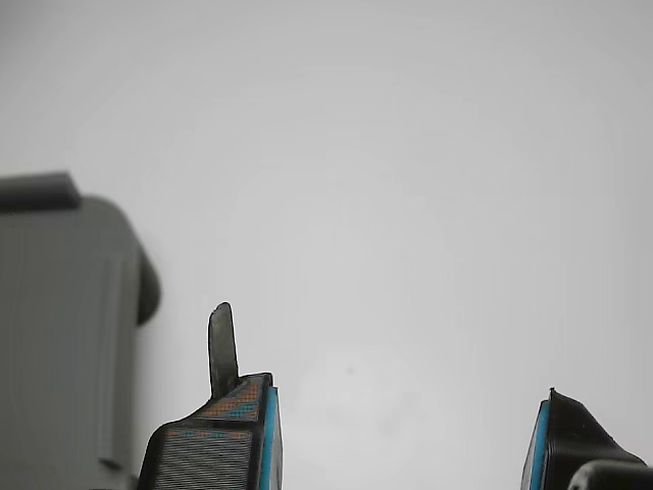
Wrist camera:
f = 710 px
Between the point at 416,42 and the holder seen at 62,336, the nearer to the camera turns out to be the holder seen at 62,336.
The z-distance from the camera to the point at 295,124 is 40.0 cm.
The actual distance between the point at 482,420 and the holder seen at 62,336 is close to 20.1 cm.
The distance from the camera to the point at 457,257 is 36.4 cm.
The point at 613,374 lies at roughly 33.6 cm from the camera.
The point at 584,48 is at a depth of 42.7 cm.
